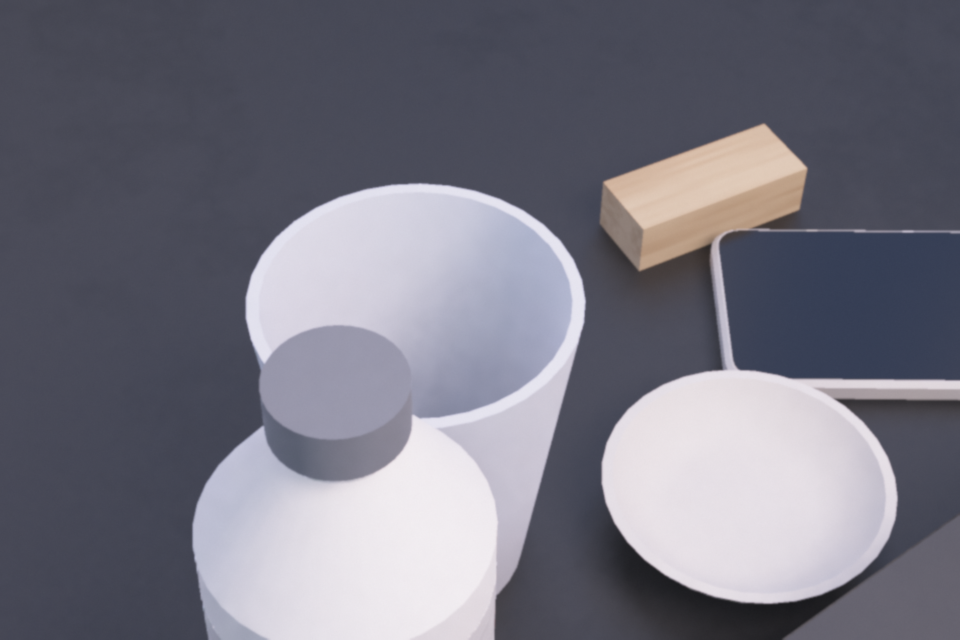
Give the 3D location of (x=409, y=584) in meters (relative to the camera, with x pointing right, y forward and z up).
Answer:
(-0.014, 0.368, -0.054)

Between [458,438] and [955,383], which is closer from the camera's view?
[458,438]

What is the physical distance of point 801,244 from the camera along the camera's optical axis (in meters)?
0.592

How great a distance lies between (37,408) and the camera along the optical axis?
551mm

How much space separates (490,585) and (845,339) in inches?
8.31

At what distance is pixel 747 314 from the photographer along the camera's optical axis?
570 mm

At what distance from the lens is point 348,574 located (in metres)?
0.364

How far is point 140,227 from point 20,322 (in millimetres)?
55

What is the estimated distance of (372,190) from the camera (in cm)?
47.4

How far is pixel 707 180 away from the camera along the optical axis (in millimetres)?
597

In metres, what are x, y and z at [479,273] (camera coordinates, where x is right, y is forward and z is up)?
(0.000, 0.486, 0.012)

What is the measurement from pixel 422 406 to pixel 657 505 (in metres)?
0.074

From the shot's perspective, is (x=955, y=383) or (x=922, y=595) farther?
(x=955, y=383)

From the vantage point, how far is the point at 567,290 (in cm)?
45.4

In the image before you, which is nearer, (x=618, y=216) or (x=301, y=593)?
(x=301, y=593)

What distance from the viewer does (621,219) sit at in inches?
23.34

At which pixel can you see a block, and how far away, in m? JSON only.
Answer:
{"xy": [701, 196], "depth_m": 0.591}

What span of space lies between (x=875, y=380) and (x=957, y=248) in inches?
2.66
